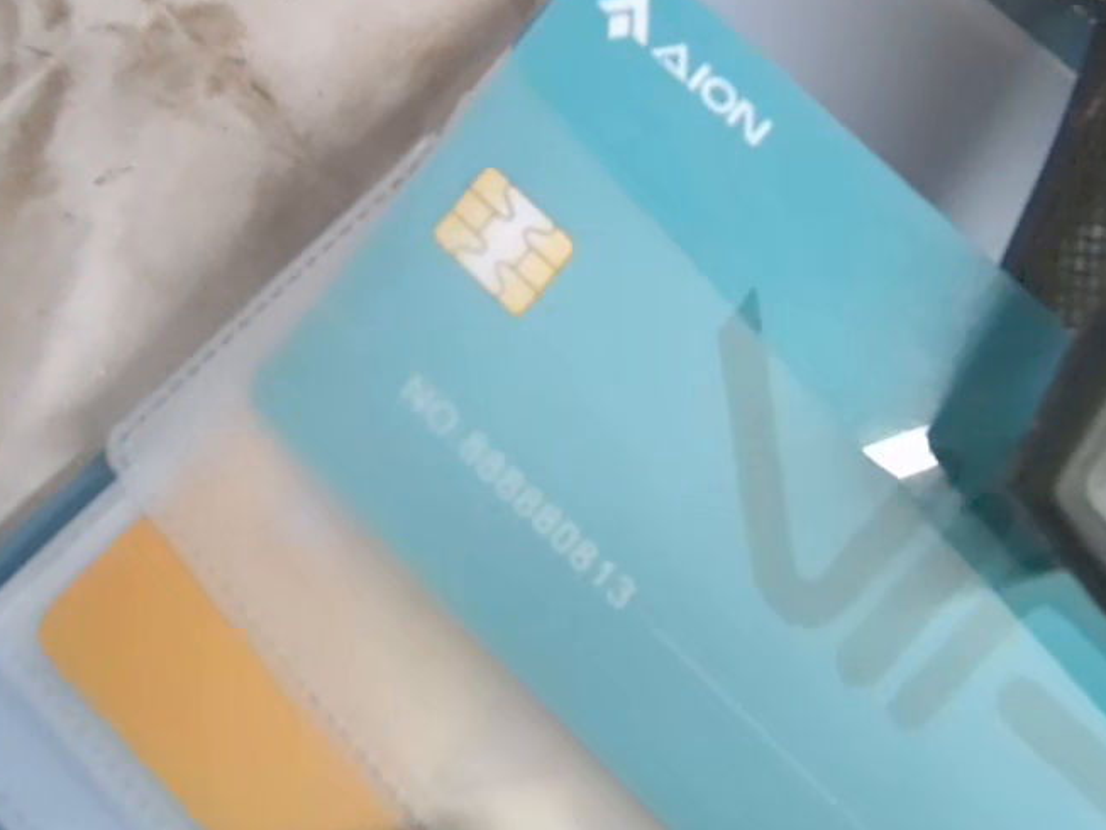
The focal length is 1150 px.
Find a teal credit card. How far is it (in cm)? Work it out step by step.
Location: (613, 378)
Edge pixels: (569, 726), (998, 269)
Size in pixels = √((998 - 569)² + (726 - 269)²) = 627 px
Actual size ≈ 5.2 cm
Distance = focal length · actual size / size in pixels = 1150 · 5.2 / 627 = 9.5 cm
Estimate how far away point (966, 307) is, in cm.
9.8
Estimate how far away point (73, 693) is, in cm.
10.1
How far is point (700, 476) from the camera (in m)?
0.10
